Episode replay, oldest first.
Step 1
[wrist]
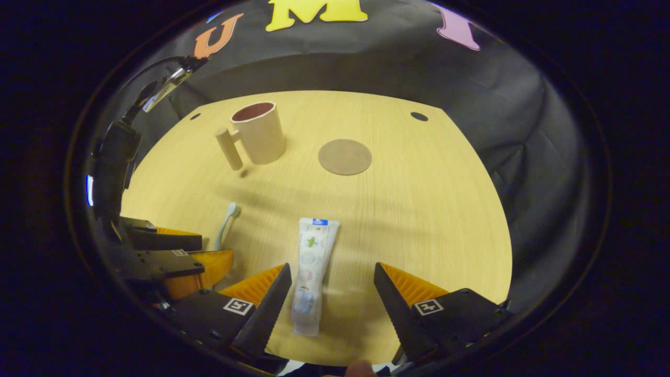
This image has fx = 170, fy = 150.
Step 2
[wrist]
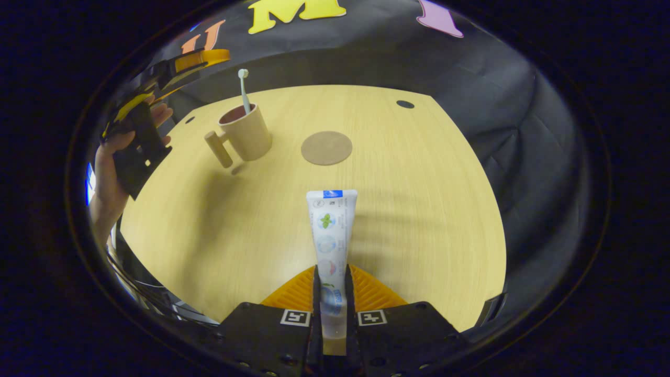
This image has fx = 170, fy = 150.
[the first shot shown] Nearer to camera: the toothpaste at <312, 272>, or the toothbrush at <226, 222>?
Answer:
the toothpaste
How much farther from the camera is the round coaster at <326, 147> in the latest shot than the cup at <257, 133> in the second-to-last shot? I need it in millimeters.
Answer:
77 mm
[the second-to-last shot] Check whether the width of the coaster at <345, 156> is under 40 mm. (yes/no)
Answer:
no
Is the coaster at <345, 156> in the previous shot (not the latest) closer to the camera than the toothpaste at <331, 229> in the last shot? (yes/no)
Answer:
no
